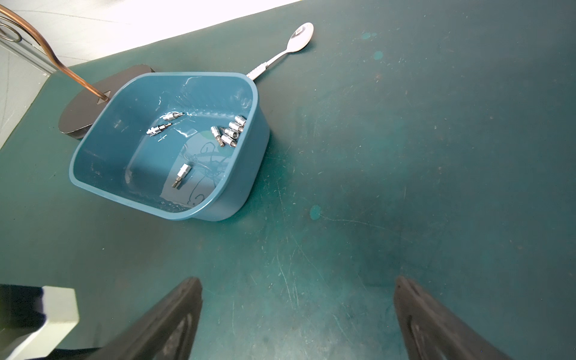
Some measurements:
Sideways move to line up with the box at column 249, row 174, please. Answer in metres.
left: 0.049 metres
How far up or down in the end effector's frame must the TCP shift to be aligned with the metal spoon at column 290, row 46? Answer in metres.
up: 0.118 metres
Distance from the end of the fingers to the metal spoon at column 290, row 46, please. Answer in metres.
about 0.343 metres
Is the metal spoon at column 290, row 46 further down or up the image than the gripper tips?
up
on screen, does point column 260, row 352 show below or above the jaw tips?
below
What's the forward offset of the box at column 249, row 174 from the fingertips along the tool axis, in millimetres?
about 145 millimetres
